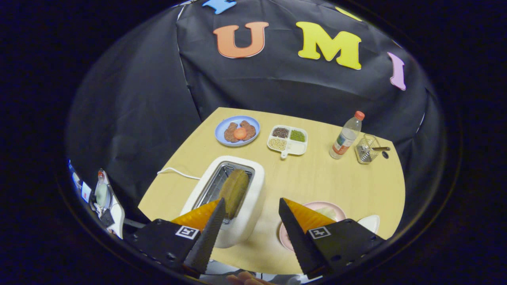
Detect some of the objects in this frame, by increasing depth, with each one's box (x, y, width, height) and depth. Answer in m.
white toaster: [180, 156, 85, 92], 0.158 m
pink plate: [279, 201, 67, 50], 0.241 m
plastic bottle: [329, 111, 36, 48], 0.335 m
white divided tray: [267, 125, 41, 34], 0.478 m
brown meat patty: [224, 122, 15, 21], 0.526 m
brown meat patty: [240, 120, 16, 21], 0.547 m
blue plate: [215, 116, 45, 31], 0.572 m

